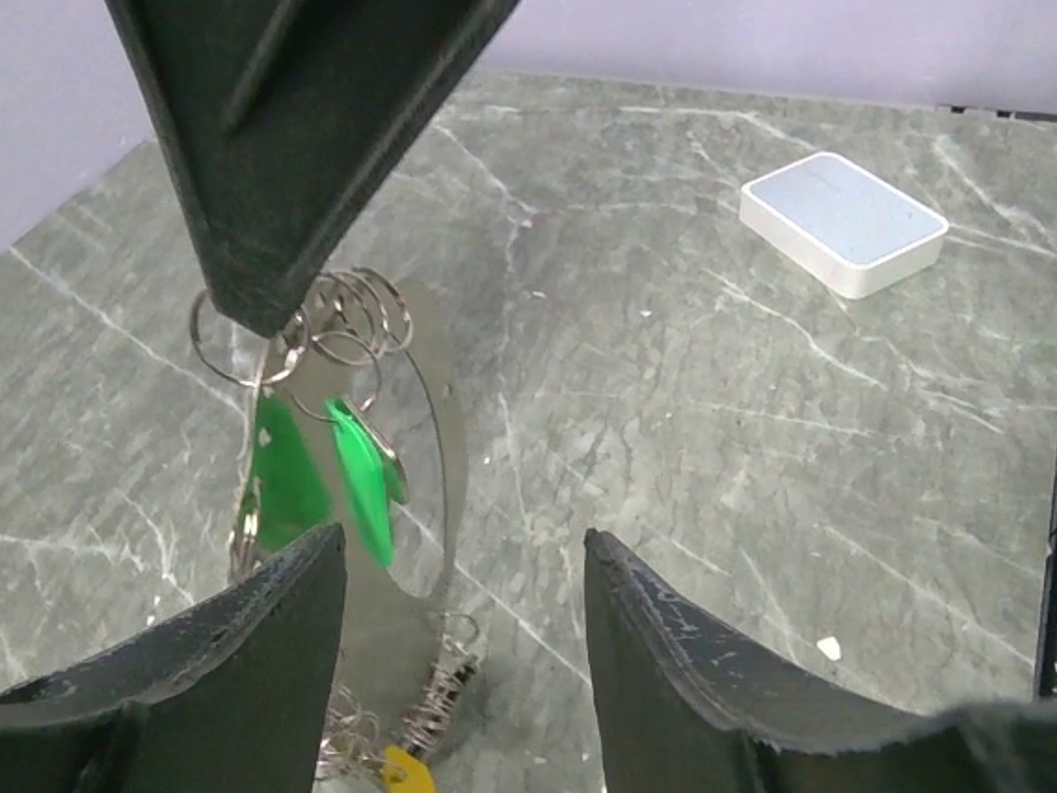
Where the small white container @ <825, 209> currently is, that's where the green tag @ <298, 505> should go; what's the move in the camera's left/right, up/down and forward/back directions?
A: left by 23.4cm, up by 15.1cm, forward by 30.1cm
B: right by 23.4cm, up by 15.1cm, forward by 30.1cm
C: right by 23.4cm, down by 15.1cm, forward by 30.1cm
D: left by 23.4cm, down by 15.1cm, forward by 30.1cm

B

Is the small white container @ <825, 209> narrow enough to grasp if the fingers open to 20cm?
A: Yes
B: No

A

